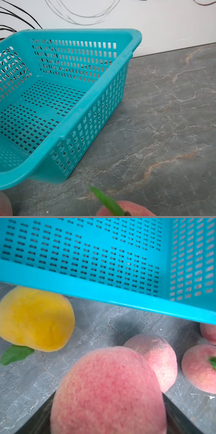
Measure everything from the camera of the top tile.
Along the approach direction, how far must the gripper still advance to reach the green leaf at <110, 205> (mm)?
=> 18 mm.
